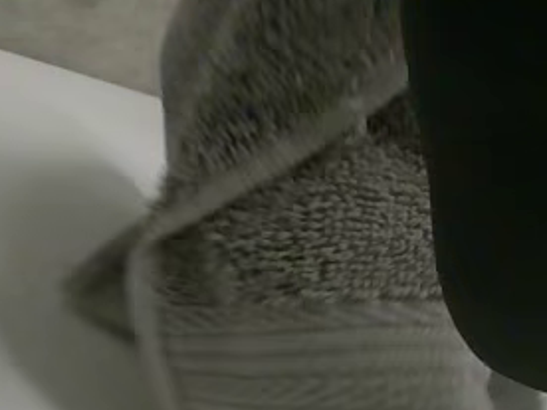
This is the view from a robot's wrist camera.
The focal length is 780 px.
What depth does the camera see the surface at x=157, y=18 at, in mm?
about 729 mm
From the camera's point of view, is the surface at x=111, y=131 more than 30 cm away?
yep
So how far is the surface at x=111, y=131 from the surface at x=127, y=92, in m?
about 0.164 m
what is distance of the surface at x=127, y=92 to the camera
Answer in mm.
about 730 mm
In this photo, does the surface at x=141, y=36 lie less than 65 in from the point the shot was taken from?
yep
